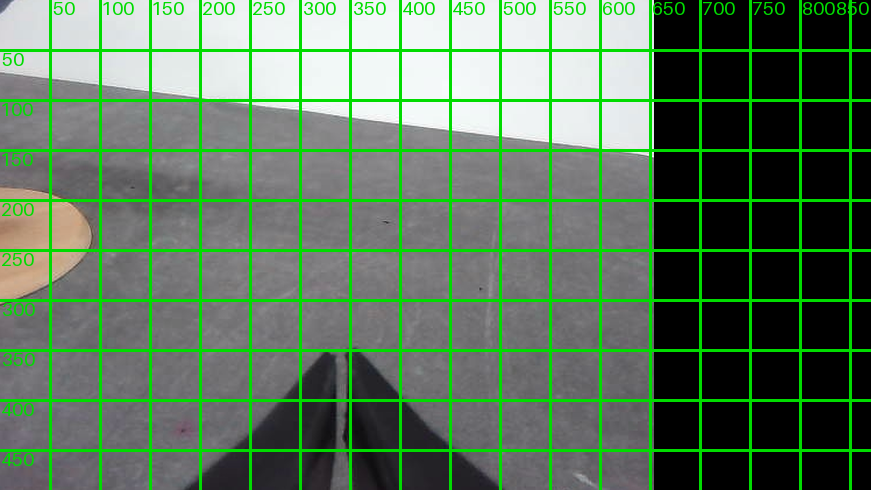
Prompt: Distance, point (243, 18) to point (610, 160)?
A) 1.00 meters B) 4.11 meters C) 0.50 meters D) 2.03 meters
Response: C) 0.50 meters

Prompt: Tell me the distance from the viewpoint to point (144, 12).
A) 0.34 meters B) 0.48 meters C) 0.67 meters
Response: C) 0.67 meters

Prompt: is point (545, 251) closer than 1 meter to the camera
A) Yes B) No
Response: A) Yes

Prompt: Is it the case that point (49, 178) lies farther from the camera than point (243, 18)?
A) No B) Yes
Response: A) No

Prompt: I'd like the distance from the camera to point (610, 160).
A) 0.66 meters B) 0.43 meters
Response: A) 0.66 meters

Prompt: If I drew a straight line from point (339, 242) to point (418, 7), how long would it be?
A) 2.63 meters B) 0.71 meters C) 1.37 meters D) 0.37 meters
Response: D) 0.37 meters

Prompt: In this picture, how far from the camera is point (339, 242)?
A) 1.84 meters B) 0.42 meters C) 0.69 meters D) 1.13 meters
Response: B) 0.42 meters

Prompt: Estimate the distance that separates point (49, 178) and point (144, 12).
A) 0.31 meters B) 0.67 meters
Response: A) 0.31 meters

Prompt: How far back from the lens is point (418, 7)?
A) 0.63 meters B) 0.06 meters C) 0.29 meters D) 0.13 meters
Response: A) 0.63 meters

